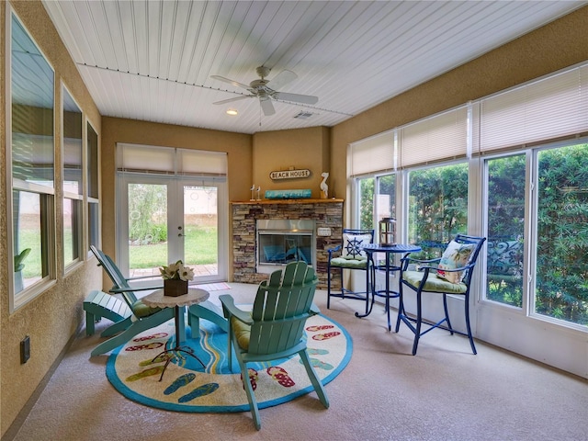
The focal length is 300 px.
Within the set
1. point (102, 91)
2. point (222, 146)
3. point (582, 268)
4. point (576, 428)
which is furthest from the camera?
point (222, 146)

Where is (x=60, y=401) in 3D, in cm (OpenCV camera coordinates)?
(-158, 122, 201)

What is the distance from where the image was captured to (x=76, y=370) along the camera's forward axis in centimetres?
240

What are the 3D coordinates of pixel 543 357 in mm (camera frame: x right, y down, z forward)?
(2096, 1154, 2490)

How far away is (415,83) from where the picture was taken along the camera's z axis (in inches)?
140

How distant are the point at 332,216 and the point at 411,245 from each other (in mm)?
1605

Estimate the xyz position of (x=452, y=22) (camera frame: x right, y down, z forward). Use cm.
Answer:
(129, -161, 241)

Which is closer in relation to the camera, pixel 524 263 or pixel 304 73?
pixel 524 263

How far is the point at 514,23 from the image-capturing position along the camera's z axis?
2420 millimetres

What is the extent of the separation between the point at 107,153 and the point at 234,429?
4581 millimetres

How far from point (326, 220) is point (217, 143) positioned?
248 centimetres

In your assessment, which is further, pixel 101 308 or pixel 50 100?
pixel 101 308

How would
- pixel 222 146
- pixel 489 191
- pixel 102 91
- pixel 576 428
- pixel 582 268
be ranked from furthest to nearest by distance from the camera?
pixel 222 146
pixel 102 91
pixel 489 191
pixel 582 268
pixel 576 428

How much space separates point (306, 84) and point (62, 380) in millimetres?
3684

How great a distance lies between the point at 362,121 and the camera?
456 cm

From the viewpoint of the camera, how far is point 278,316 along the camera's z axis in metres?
1.95

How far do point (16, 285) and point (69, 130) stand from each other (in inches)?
71.1

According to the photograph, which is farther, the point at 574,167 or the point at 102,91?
the point at 102,91

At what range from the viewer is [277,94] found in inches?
128

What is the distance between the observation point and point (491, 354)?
2.68 m

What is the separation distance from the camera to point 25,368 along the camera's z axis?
186cm

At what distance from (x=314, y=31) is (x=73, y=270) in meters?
3.19

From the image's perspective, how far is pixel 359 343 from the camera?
293 cm
